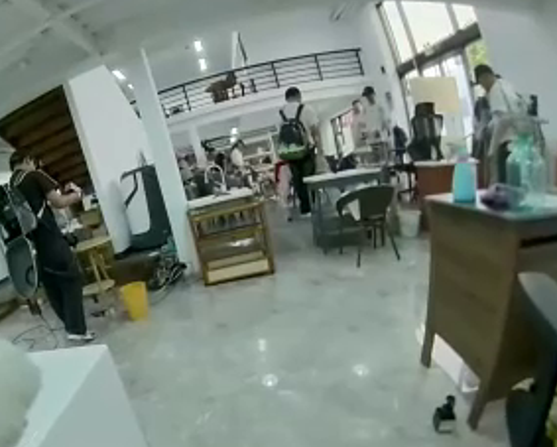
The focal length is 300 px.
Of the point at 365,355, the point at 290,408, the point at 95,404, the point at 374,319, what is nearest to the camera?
the point at 95,404

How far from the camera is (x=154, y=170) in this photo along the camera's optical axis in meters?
3.407

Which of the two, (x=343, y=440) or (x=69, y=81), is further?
(x=69, y=81)

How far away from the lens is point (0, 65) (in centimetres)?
220.2

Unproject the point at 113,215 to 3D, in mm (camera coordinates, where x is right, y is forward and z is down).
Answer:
(-1946, 3311, -189)

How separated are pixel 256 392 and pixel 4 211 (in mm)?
1912

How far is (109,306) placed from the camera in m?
2.347

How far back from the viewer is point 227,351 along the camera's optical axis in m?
1.576

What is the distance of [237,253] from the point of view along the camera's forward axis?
9.996 feet

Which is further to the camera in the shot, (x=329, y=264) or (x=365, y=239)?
(x=365, y=239)

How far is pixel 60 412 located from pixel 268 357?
1213 mm

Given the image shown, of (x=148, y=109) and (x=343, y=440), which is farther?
(x=148, y=109)

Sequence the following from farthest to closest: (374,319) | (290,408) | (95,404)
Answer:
1. (374,319)
2. (290,408)
3. (95,404)

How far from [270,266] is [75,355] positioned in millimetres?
2203

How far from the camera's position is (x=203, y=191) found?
3702 mm

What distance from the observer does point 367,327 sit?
1731 millimetres

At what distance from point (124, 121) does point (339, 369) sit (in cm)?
481.4

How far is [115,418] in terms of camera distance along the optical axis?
620 mm

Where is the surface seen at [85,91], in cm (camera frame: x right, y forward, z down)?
(-220.4, 328.7, -184.6)

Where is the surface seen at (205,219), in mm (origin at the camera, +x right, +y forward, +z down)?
(-659, 2809, -52)

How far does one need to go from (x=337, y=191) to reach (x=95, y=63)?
2900mm

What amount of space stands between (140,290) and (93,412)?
171.0 centimetres

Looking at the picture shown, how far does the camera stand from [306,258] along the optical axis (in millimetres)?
3135
